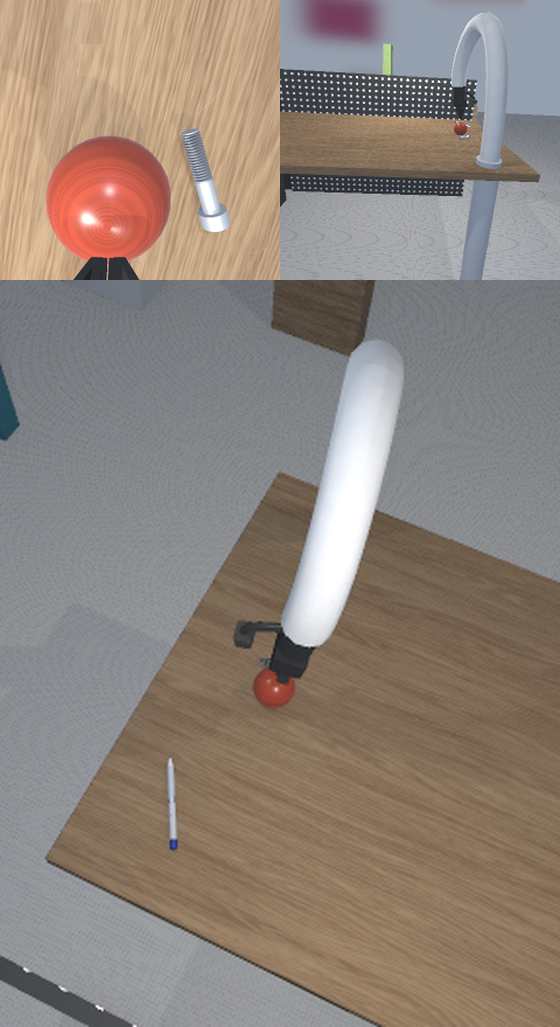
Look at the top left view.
[request] Is the gripper more to the left than the bolt is? (yes/no)
[reply] Yes.
[request] how far is the ball away from the gripper tips
Round it.
[reply] 1 inch.
[request] Please estimate how far the bolt lies ahead of the gripper tips along its pointing axis. Round it.
[reply] 3 inches.
